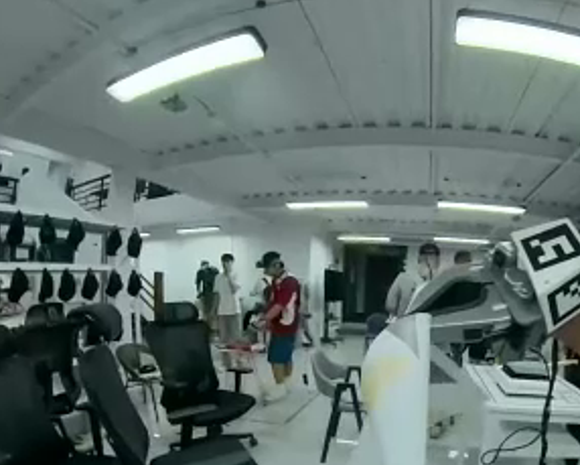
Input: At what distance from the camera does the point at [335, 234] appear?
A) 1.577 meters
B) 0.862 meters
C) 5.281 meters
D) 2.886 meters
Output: C
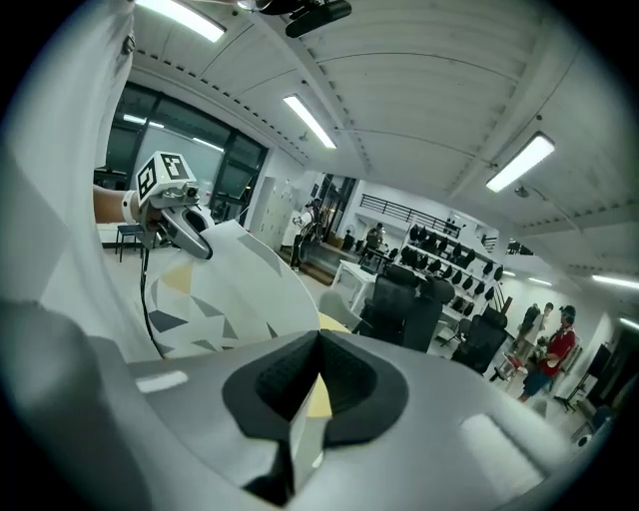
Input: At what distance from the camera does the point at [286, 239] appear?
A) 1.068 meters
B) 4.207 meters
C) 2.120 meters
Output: B
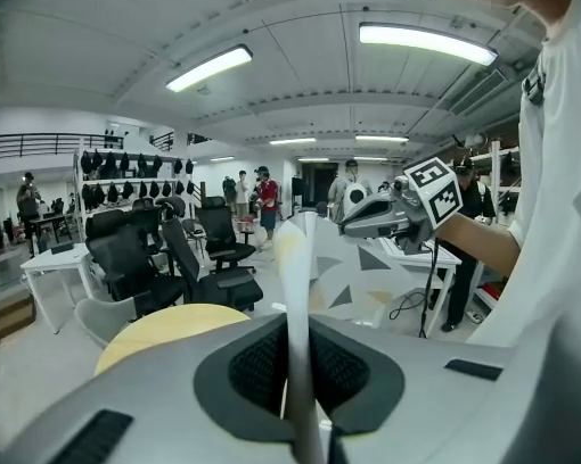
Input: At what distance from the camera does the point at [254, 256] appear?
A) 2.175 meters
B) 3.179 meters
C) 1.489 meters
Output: B
